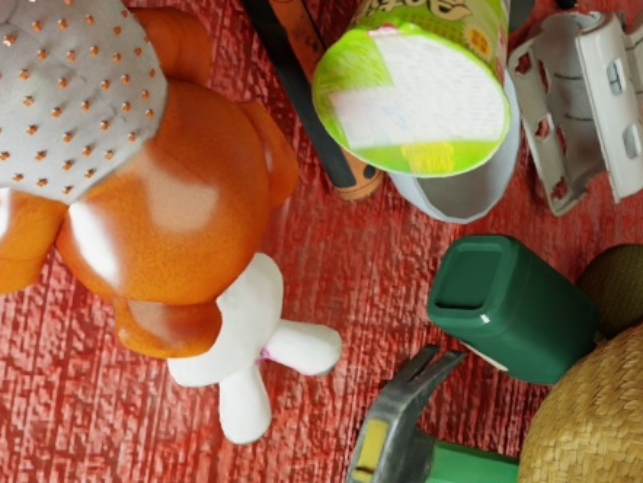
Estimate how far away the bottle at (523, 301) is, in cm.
82.2
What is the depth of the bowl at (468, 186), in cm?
77.2
